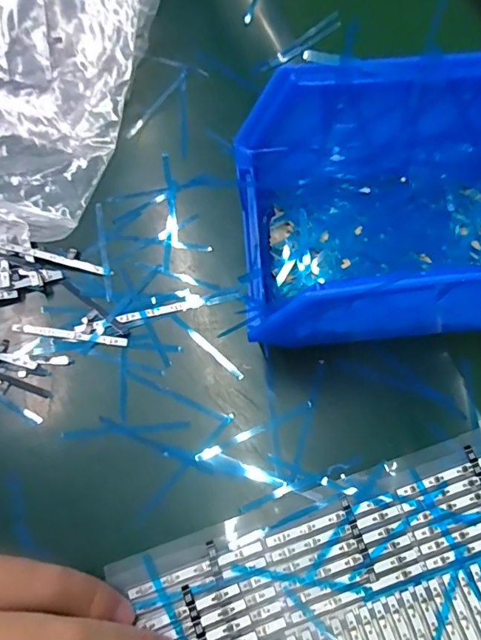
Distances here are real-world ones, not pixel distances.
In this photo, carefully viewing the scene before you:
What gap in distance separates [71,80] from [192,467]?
237 millimetres

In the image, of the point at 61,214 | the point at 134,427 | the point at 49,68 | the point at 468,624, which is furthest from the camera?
the point at 49,68

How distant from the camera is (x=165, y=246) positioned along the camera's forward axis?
0.27 m

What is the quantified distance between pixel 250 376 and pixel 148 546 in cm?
9.2

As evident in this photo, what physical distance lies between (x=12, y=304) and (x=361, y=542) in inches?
8.44

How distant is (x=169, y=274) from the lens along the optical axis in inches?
10.19

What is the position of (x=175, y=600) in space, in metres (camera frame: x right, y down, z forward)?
(-0.028, 0.121, 0.185)

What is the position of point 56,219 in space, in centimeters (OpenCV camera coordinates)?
(-9.3, -4.9, 26.4)

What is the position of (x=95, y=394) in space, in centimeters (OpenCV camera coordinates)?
(-7.0, 3.9, 23.3)

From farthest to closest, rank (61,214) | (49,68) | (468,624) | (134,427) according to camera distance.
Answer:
1. (49,68)
2. (61,214)
3. (134,427)
4. (468,624)

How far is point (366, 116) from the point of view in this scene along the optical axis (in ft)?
0.72

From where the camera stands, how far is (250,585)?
0.603 ft

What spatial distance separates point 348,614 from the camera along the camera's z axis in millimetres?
175

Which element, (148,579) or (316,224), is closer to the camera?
(148,579)

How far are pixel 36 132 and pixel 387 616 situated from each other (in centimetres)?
31.9

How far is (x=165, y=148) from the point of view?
298 mm

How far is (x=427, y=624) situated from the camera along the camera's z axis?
16.8 cm

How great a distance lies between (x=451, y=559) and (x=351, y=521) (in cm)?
4.7

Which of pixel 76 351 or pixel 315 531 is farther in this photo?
pixel 76 351

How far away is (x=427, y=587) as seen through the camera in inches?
6.90

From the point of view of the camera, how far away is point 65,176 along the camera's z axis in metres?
0.28

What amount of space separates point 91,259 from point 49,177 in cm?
5.0

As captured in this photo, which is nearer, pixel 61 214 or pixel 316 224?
pixel 316 224
